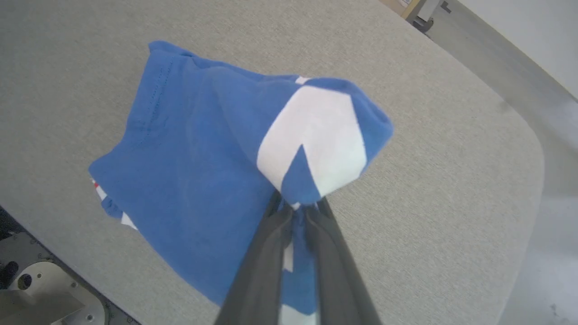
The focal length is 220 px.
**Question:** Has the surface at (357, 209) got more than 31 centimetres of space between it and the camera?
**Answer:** No

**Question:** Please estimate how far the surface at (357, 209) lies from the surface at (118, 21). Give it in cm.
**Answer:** 32.9 centimetres

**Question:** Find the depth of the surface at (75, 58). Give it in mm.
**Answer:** 223 millimetres

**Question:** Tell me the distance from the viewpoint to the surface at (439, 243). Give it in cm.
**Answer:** 24.5 centimetres

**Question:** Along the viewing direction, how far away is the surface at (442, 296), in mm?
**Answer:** 237 millimetres

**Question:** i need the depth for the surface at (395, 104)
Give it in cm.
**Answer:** 27.0 centimetres

